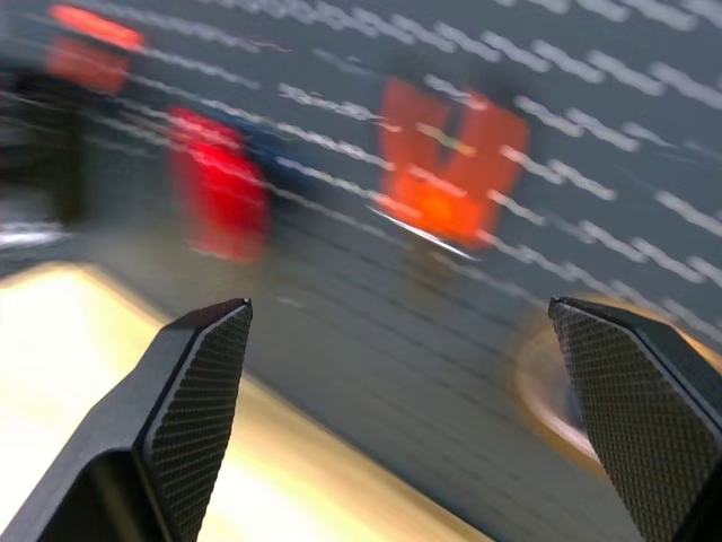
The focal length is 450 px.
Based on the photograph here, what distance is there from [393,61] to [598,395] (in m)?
0.191

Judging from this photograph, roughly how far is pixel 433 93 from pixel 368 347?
0.603 feet

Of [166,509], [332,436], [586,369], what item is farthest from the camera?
[332,436]

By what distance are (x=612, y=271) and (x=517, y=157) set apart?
0.070 meters

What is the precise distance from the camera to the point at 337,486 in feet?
1.223

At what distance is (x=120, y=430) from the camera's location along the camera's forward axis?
60mm

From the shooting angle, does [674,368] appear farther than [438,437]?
No

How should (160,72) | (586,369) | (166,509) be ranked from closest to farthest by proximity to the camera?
(166,509)
(586,369)
(160,72)

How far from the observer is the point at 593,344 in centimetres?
8.8

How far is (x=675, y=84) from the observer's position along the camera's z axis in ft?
0.563

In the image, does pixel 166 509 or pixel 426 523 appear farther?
pixel 426 523

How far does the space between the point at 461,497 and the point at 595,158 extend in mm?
280

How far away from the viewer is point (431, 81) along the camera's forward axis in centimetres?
21.7

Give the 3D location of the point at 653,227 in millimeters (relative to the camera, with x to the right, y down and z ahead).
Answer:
(131, -19, 194)

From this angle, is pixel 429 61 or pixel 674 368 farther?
pixel 429 61

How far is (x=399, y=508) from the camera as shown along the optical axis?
363 millimetres

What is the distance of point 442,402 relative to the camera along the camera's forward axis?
12.38 inches

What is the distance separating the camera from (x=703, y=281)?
0.193 meters

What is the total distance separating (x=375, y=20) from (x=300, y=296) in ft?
0.641

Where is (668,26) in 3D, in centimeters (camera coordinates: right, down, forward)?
(11.8, -9.2, 16.6)

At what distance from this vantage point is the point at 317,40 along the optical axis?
9.49 inches

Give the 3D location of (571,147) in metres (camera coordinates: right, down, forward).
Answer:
(0.097, -0.055, 0.198)
